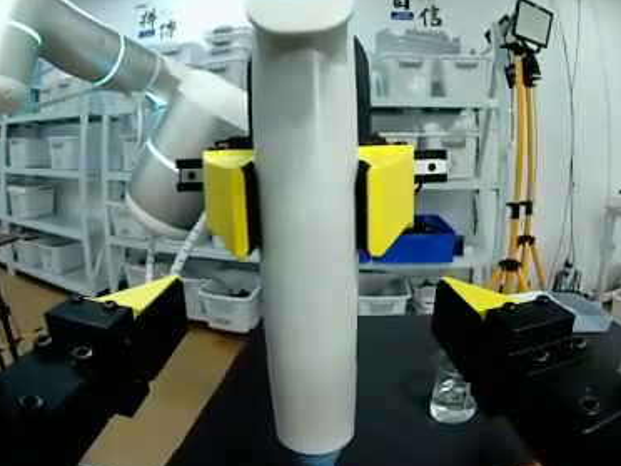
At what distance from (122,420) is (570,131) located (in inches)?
123.69

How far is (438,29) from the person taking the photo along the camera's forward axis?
1980 mm

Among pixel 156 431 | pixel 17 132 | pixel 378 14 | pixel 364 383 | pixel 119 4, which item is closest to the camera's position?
pixel 364 383

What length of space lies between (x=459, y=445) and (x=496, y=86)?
177.9 centimetres

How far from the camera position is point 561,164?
2.027 metres

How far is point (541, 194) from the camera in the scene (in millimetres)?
2099

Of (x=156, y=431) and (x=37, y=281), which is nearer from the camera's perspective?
(x=156, y=431)

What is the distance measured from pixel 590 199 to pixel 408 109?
1.646 metres

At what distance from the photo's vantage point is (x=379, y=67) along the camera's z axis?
5.554 ft

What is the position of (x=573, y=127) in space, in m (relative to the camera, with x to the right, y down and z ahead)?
(1.935, -0.654, 1.966)

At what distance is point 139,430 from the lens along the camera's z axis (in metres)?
1.158

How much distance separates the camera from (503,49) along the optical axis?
1.444 metres

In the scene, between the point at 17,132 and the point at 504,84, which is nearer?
the point at 504,84

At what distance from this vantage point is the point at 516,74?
136.6 centimetres

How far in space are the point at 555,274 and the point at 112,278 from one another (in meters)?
3.161

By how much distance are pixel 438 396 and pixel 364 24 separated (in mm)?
2318

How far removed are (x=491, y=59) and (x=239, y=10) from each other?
177.3cm

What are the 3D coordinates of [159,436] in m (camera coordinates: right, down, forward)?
(-0.587, 0.856, 1.155)

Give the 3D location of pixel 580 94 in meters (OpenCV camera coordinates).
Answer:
(2.037, -0.906, 1.911)

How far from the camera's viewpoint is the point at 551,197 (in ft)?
6.854

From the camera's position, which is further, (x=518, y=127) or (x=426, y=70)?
(x=426, y=70)

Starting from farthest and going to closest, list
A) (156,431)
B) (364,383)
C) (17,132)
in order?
(17,132)
(156,431)
(364,383)

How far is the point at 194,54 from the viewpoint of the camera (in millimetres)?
1773
